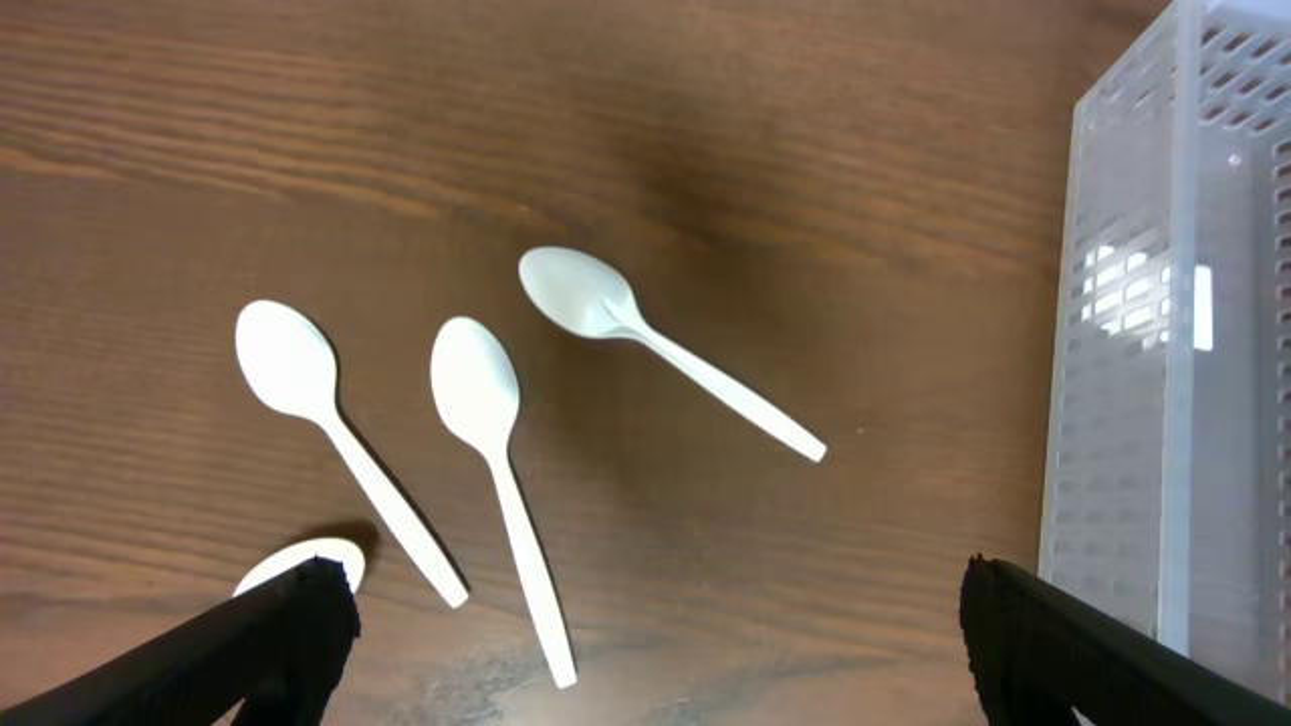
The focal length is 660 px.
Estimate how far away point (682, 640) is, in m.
0.28
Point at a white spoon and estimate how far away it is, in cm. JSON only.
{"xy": [579, 291], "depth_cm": 31.0}
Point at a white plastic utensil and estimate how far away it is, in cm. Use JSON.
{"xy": [285, 351], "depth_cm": 29.7}
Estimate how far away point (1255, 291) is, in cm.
32.5
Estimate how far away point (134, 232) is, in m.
0.31
